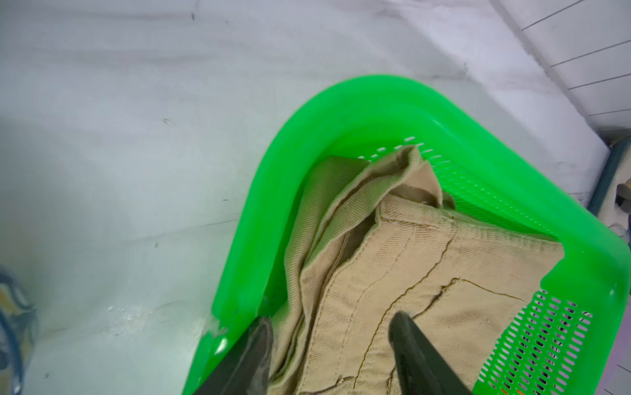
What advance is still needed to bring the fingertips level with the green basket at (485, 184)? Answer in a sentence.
I'd say 9 cm.
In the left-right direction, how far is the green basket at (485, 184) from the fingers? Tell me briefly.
12 cm to the right, roughly.
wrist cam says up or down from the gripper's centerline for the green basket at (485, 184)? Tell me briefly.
Up.
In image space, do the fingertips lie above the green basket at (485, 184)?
No.
